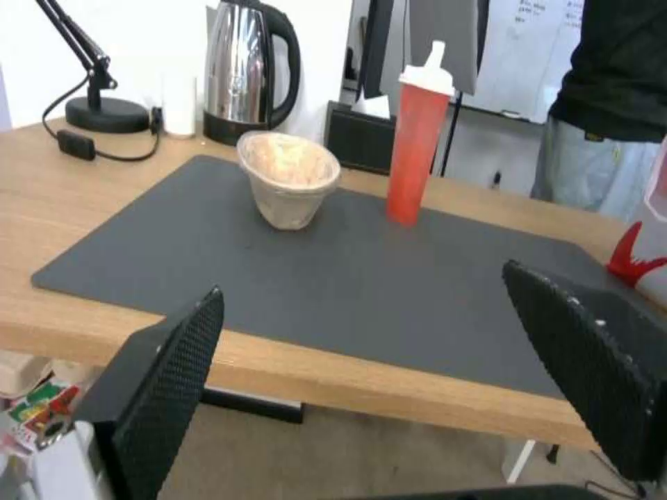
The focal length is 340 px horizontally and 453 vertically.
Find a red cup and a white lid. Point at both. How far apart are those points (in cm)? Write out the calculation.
Red cup: pixel (422, 113), depth ≈ 51.8 cm
White lid: pixel (429, 77), depth ≈ 50.8 cm
Offset across the image ≈ 3.8 cm
Depth offset = 51.8 - 50.8 = 1.0 cm
Straight-line distance = √(offset across the image² + depth offset²) = √(3.8² + 1.0²) = 3.9 cm
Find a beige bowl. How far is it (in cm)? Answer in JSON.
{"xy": [292, 172], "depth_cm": 58.1}
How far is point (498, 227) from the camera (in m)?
0.679
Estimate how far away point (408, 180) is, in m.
0.559
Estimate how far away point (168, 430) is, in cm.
8.5
